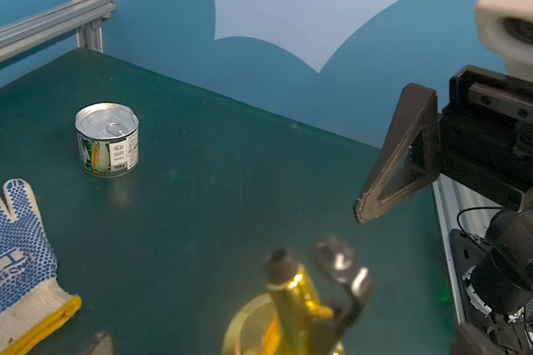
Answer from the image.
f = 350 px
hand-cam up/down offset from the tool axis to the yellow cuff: down 187 mm
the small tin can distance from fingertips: 414 mm
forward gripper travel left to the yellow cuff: 118 mm
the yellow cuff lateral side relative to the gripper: left
